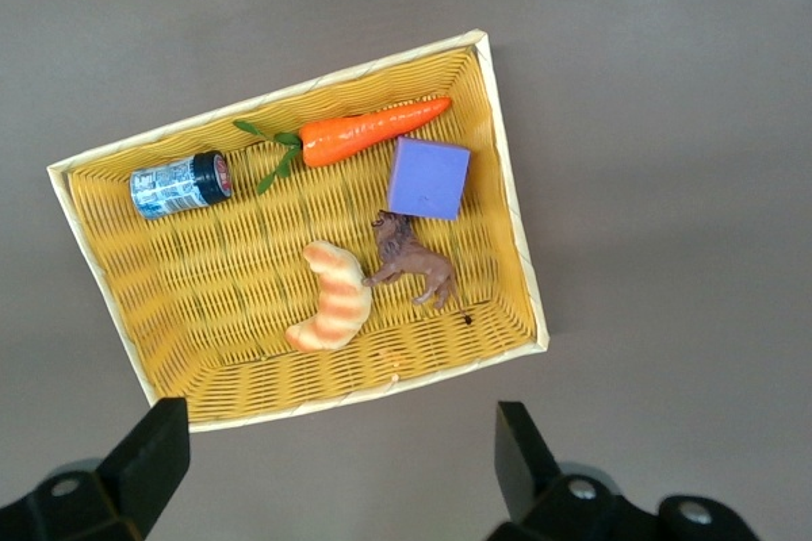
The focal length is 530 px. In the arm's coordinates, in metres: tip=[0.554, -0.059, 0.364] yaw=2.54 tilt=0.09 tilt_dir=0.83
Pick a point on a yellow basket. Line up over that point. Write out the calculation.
Yellow basket: at (95, 248)
Going straight down, the gripper lands at: (371, 208)
Offset right in the picture: about -0.250 m
Offset up in the picture: about -0.023 m
Picture right, in the arm's axes = (cos(yaw), sin(yaw)) = (cos(2.54), sin(2.54)) = (-0.824, 0.566)
Picture up, in the arm's axes = (-sin(yaw), cos(yaw)) = (-0.566, -0.824)
Move = offset right * picture right + offset up * picture up = -0.250 * (-0.824, 0.566) + (-0.023) * (-0.566, -0.824) = (0.219, -0.123) m
New position = tip + move = (0.554, -0.059) + (0.219, -0.123) = (0.773, -0.182) m
Length of the move = sqrt(0.219^2 + (-0.123)^2) = 0.251 m
Lined up before the move (within 0.02 m)? 0.251 >= 0.02, so no
